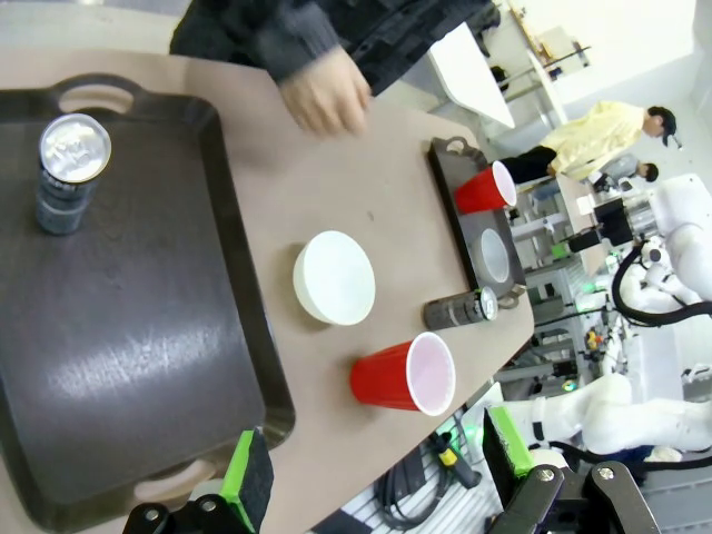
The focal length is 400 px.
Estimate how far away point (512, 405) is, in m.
0.991
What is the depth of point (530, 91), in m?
3.458
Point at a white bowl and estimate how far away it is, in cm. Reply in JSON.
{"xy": [335, 280], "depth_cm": 45.9}
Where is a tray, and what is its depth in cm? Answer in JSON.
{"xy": [139, 361], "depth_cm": 31.8}
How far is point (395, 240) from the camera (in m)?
0.645
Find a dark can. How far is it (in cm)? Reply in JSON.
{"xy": [75, 144], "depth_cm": 21.3}
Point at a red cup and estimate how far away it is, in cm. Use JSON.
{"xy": [408, 375], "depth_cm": 42.3}
